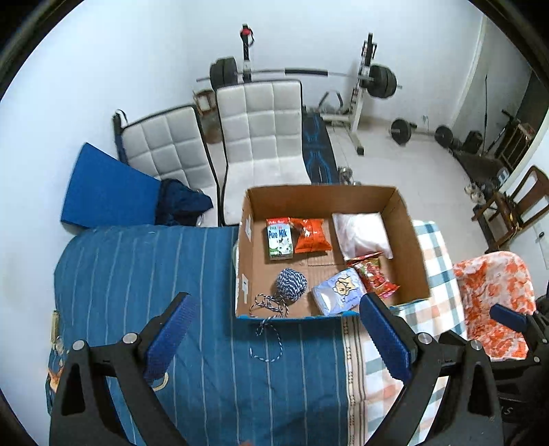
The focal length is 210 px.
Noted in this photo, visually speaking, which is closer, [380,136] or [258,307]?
[258,307]

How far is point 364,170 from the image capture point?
1626mm

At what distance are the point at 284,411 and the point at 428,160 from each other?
2.50 m

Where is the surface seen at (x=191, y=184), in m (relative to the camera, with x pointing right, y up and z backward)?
(-0.414, 0.241, -0.952)

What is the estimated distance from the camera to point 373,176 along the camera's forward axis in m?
1.59

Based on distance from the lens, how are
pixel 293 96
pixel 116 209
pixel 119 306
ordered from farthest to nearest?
pixel 293 96 > pixel 116 209 > pixel 119 306

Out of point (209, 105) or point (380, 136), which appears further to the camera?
point (380, 136)

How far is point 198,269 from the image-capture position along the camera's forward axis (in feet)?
1.46

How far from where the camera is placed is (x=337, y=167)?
151.3 centimetres

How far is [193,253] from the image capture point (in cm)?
46.4

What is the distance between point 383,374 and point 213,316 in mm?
377

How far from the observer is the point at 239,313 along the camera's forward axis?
1.018 feet

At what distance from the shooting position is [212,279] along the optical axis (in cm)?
43.5

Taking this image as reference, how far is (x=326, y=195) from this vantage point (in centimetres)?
43.3

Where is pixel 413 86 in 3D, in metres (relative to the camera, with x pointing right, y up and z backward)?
(1.494, 1.594, -1.483)

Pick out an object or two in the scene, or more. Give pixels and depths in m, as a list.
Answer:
- cardboard box (408, 240): 0.372 m
- milk carton (280, 242): 0.435 m

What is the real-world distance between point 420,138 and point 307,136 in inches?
66.48

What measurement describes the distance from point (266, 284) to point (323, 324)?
0.14 metres
